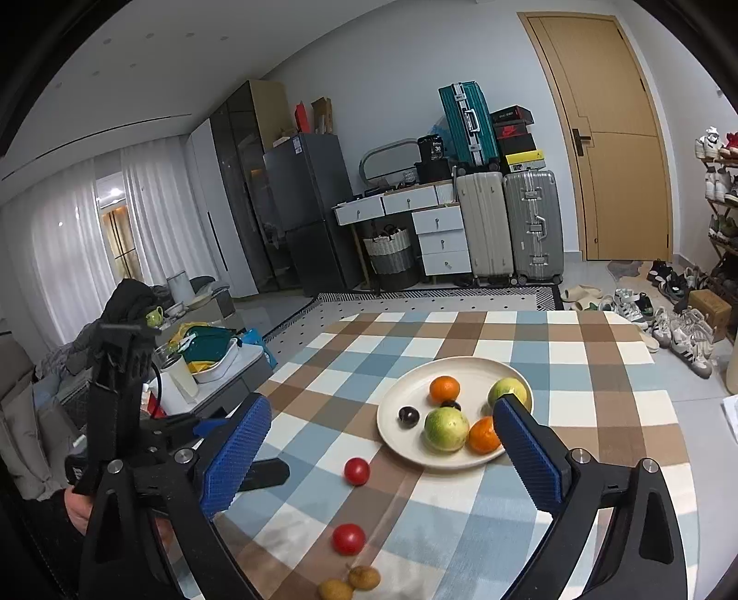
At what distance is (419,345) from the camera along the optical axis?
528 mm

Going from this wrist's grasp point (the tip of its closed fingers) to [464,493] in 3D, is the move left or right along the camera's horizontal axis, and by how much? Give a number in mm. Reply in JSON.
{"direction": "right", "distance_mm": 82}

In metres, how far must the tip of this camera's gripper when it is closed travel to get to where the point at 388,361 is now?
0.38

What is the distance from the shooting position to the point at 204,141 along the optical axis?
238.2cm

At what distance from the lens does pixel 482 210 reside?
1.63 m

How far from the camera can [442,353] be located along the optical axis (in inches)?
19.09

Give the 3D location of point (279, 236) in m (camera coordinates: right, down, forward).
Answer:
(-1.027, -0.841, 2.623)

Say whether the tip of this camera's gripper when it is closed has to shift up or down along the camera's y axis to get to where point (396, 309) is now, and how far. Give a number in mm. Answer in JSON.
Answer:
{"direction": "up", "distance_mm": 109}

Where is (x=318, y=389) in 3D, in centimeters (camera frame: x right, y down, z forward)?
(-11.0, 12.1, 47.3)

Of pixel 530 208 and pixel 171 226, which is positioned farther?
pixel 171 226

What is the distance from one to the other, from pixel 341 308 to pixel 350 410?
1.76 meters

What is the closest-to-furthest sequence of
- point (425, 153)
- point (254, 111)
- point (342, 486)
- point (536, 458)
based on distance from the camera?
point (536, 458) < point (342, 486) < point (425, 153) < point (254, 111)

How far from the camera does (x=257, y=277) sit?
3057mm

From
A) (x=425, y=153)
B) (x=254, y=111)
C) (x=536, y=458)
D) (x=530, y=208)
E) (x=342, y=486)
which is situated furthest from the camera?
(x=254, y=111)

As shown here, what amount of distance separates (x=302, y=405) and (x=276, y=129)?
9.223 ft

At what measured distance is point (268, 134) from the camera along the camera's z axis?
211.6 centimetres

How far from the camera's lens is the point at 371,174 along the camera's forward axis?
89.24 inches

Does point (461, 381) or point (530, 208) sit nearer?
point (461, 381)

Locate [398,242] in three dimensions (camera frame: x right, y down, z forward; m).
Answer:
(0.117, -0.574, 2.034)

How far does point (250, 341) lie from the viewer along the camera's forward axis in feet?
4.45

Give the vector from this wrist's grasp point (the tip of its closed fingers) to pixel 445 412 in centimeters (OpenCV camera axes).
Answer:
(6.6, 6.2, 15.7)

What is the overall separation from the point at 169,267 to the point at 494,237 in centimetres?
349.8

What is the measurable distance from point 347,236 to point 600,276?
2.02 m

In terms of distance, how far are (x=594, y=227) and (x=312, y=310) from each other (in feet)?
7.83

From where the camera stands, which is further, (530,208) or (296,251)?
(296,251)

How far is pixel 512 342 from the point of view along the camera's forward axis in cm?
45.9

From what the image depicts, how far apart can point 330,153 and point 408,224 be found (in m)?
0.96
